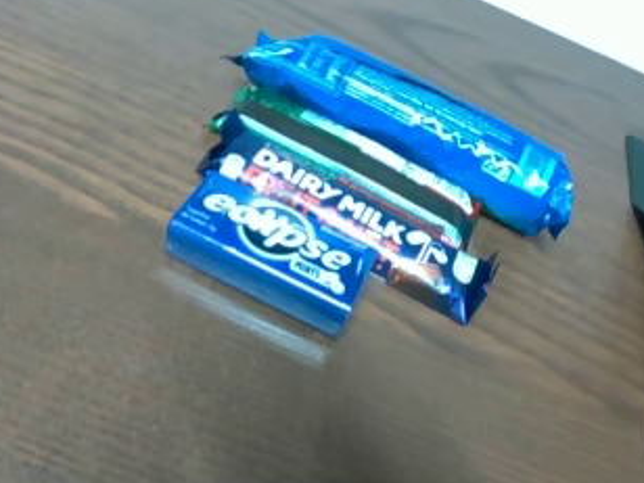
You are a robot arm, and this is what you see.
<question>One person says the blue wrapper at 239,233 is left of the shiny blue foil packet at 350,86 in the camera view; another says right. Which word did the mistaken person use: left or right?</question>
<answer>Right</answer>
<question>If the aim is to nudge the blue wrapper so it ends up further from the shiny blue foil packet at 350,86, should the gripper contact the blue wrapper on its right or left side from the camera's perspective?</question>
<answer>Right</answer>
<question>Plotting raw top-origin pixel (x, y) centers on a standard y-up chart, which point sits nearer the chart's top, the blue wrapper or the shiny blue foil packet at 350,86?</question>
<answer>The blue wrapper</answer>
